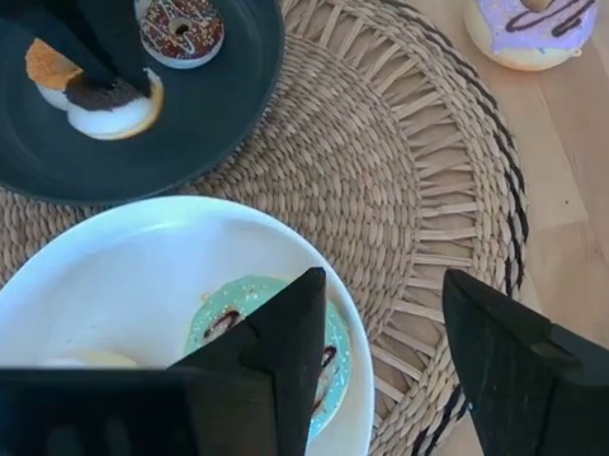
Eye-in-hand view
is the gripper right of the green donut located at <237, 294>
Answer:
Yes.
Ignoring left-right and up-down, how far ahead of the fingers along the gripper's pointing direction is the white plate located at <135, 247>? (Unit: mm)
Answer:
About 113 mm.
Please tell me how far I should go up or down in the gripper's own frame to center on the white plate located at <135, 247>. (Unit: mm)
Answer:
Down by 35 mm.
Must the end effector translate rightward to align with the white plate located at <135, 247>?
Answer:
No.
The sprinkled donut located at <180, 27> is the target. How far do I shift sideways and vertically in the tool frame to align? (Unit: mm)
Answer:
Left by 111 mm, then up by 81 mm.
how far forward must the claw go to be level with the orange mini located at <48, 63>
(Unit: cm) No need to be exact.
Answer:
About 15 cm.
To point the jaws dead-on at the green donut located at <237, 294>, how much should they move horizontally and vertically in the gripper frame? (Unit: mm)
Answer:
Left by 63 mm, then down by 44 mm.
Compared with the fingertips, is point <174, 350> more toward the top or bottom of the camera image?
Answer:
Bottom.
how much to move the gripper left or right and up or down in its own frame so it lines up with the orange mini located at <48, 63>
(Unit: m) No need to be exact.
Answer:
Left by 0.18 m, then up by 0.06 m.
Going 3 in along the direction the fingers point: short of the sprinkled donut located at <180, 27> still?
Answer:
Yes.
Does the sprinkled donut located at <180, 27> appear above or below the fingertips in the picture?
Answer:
Above.
